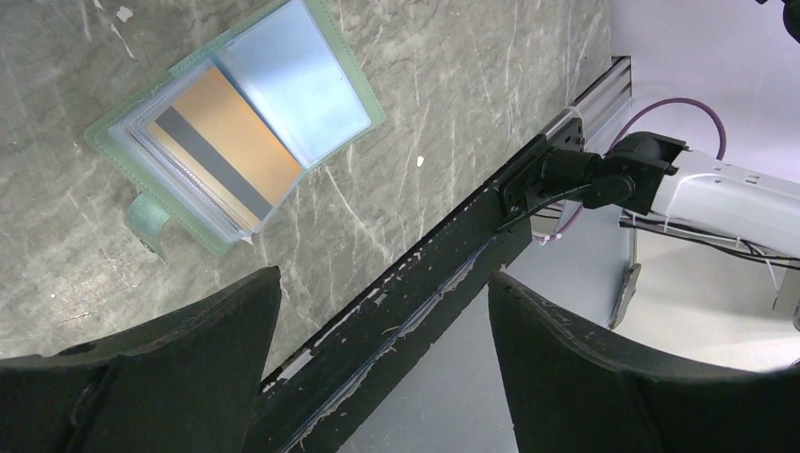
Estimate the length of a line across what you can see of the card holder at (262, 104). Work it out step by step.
True size ≈ 15.4 cm
Edge pixels: (151, 195), (351, 52)
Size in pixels = √((351 - 151)² + (195 - 52)²) = 246 px
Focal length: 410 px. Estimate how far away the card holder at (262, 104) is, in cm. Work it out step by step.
Depth = focal length · true size / size in pixels = 410 · 15.4 / 246 = 25.7 cm
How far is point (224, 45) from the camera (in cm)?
23.7
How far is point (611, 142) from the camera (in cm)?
68.2
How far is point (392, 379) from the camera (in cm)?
42.3
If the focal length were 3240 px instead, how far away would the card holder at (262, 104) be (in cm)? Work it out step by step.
Depth = focal length · true size / size in pixels = 3240 · 15.4 / 246 = 202.8 cm
